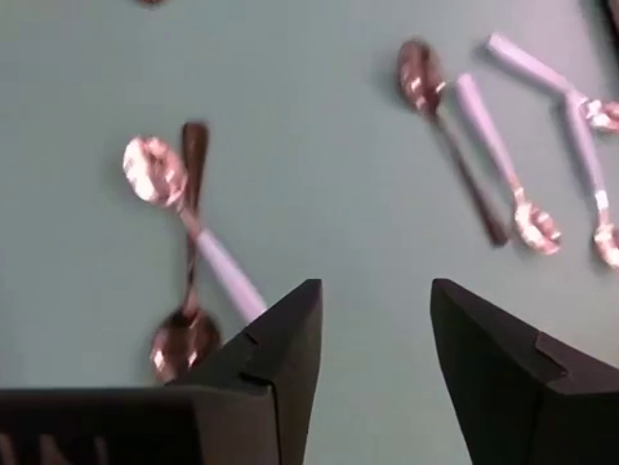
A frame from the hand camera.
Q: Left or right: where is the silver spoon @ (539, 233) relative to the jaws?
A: Right, as far as I can tell.
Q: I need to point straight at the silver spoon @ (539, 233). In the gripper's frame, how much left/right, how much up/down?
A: It's 14.0 centimetres to the right and 6.2 centimetres down.
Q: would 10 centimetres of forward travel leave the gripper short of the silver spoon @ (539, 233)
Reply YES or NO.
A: YES
